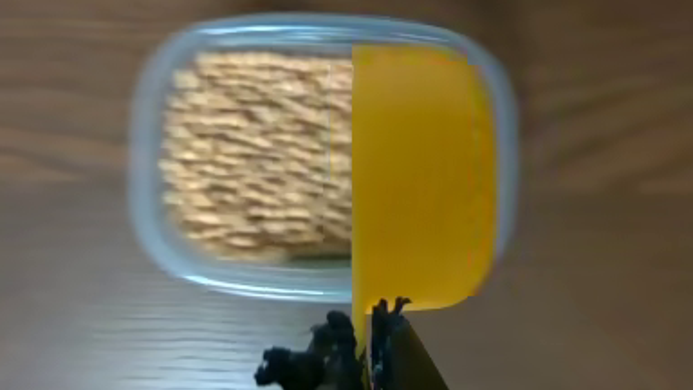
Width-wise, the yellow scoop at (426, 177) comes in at 3.1cm.
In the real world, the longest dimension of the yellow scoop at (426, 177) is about 5.7cm.
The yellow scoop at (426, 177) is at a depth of 12.2cm.
